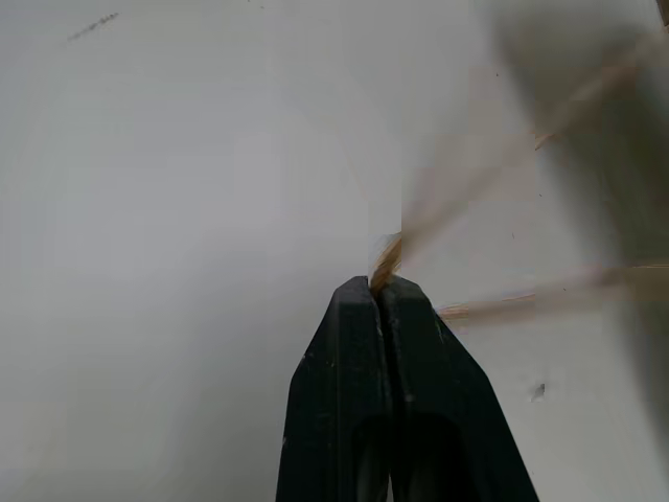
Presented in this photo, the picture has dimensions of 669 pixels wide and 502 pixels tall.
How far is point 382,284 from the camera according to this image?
0.086 meters

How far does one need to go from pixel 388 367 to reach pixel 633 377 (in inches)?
3.41

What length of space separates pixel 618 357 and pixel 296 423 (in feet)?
0.321

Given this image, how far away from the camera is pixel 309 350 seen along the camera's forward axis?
71 millimetres

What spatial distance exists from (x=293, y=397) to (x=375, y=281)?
0.033 meters

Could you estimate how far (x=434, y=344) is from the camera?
6.8 centimetres

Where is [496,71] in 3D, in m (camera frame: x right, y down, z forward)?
(0.059, -0.065, 0.147)

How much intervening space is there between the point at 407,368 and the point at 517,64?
0.131 metres

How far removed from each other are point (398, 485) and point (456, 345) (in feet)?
0.079

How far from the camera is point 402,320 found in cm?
7.2

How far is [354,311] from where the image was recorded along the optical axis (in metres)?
0.074

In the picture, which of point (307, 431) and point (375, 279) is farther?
point (375, 279)

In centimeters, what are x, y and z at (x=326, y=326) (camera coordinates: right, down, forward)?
(-0.1, 1.3, 7.4)

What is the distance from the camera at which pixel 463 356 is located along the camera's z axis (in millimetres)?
68

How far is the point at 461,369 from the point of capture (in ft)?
0.214

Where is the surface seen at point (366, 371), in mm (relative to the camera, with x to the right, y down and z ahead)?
(5, 18, 63)

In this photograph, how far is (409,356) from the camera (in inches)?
2.58

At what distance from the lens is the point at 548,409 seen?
0.101m
